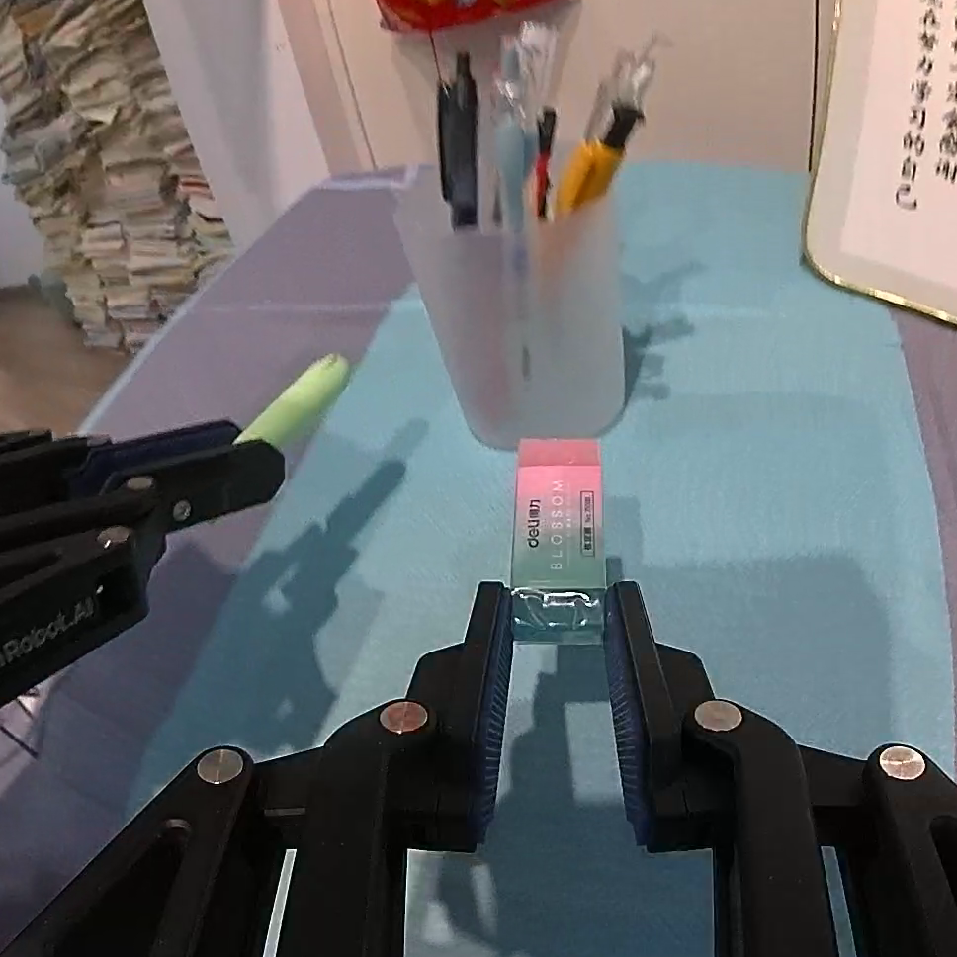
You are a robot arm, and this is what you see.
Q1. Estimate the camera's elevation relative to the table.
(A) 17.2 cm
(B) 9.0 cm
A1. (A) 17.2 cm

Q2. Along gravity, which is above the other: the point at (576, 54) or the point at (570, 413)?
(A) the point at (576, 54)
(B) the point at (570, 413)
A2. (A) the point at (576, 54)

